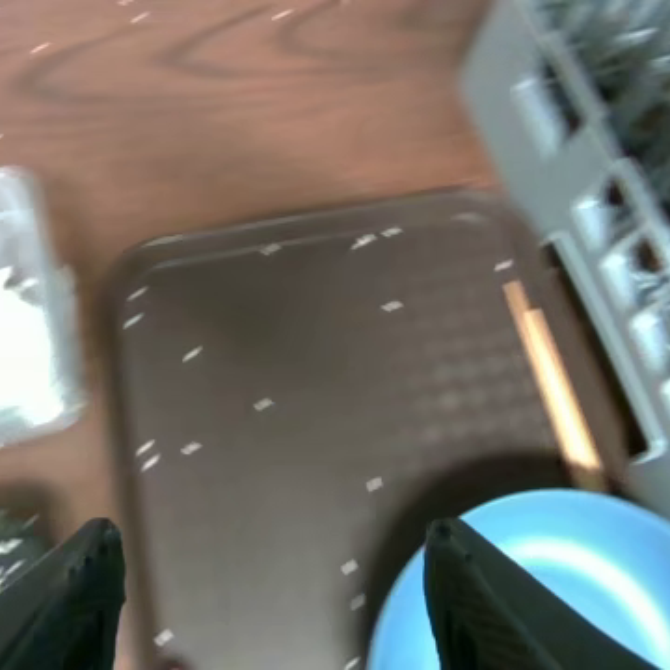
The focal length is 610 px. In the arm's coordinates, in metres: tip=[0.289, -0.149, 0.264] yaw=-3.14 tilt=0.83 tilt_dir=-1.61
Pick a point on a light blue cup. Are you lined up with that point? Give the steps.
Light blue cup: pixel (620, 564)
Going straight down, the gripper lands at: (251, 564)
Offset right in the picture ≈ 0.205 m
Offset up in the picture ≈ 0.002 m
Picture right, in the arm's axes = (cos(yaw), sin(yaw)) = (cos(-3.14), sin(-3.14)) = (-1.000, -0.002)
Picture up, in the arm's axes = (-sin(yaw), cos(yaw)) = (0.002, -1.000)
Move = offset right × picture right + offset up × picture up = 0.205 × (-1.000, -0.002) + 0.002 × (0.002, -1.000) = (-0.205, -0.002) m
New position = tip + move = (0.289, -0.149) + (-0.205, -0.002) = (0.084, -0.151) m
Distance to move = √((-0.205)² + (-0.002)²) = 0.205 m
Lined up (within 0.02 m)? 0.205 ≥ 0.02, so no
